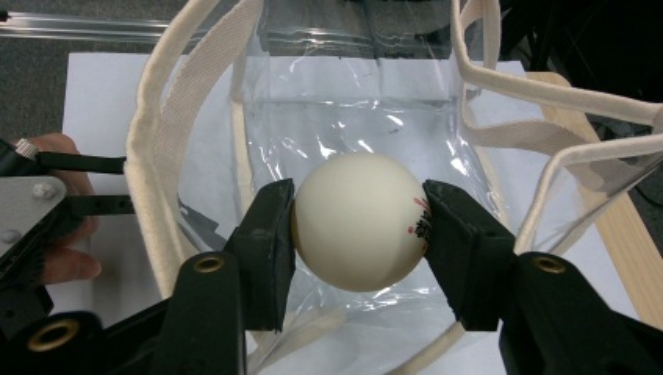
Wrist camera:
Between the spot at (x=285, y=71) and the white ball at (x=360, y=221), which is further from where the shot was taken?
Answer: The spot at (x=285, y=71)
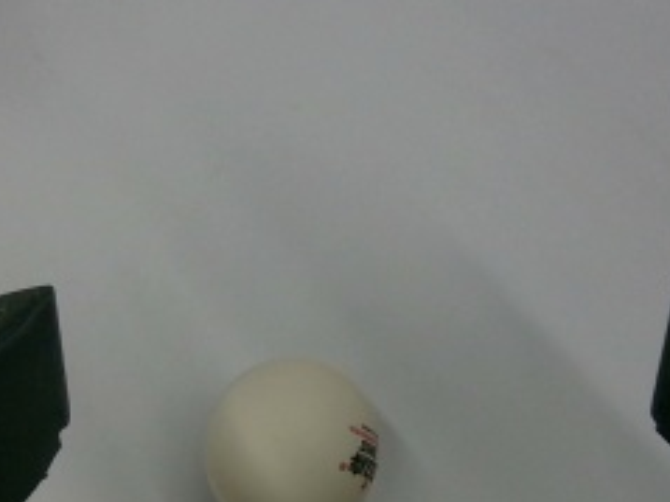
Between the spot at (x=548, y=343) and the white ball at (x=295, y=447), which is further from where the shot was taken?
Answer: The spot at (x=548, y=343)
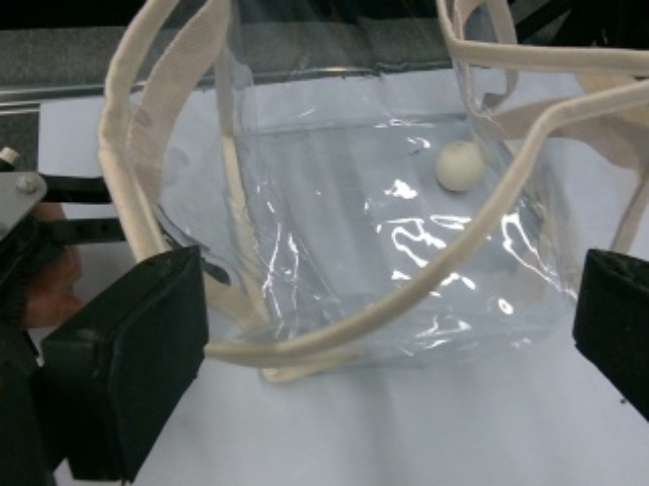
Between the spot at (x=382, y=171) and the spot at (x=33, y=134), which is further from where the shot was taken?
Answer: The spot at (x=33, y=134)
